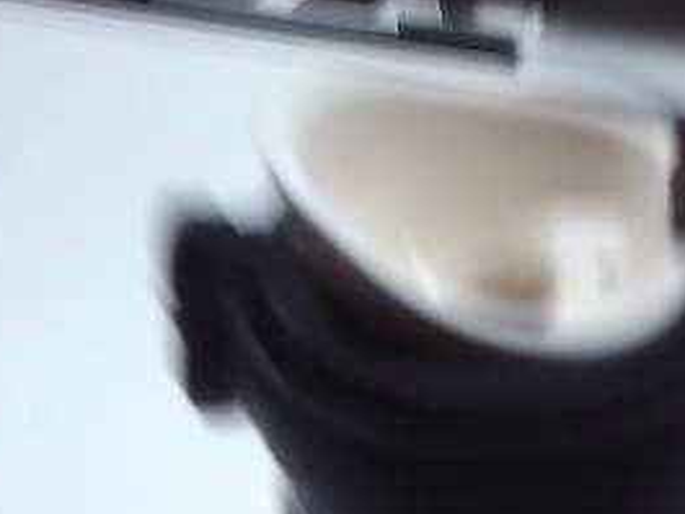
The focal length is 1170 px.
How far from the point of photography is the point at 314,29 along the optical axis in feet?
1.906

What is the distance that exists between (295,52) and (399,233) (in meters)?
0.460

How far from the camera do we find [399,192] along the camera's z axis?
12.2cm

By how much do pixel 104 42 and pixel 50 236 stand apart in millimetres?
157

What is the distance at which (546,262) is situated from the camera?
116 millimetres

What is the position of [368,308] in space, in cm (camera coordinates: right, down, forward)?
(0.2, 0.5, 11.0)

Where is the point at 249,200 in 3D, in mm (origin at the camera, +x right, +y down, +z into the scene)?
(-37, -23, 482)

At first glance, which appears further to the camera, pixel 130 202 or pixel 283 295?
pixel 130 202

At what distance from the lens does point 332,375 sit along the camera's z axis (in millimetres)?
109

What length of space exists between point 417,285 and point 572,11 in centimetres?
46.8

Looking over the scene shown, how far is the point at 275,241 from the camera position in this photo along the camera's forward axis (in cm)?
12.0

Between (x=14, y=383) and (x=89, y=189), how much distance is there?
11.3 cm

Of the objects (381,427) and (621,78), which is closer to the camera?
(381,427)

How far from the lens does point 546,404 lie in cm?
10.1

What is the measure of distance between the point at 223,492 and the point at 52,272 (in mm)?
144

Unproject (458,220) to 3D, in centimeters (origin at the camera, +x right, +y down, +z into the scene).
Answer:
(1.2, -0.4, 12.1)

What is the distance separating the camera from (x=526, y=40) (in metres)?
0.540

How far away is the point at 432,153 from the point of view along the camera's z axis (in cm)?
12.4

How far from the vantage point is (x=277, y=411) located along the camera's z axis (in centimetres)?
11.3

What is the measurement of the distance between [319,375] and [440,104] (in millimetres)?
34

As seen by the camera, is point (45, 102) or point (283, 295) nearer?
point (283, 295)
